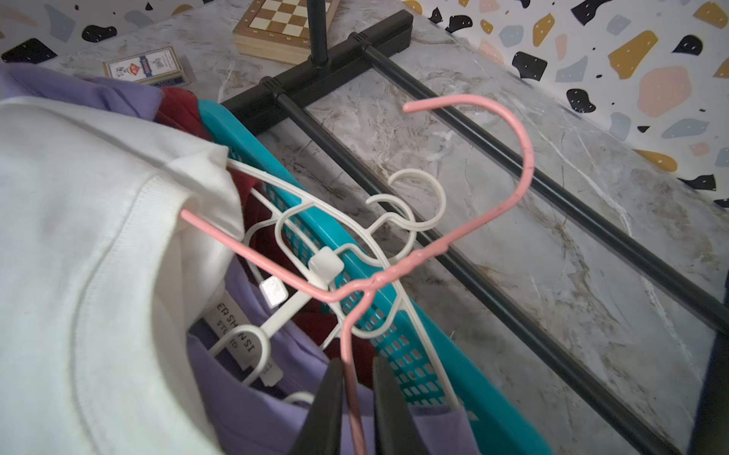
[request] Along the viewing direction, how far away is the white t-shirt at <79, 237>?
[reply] About 10.1 cm.
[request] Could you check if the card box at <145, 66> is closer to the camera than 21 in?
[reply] yep
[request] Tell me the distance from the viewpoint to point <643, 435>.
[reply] Roughly 19.3 cm.
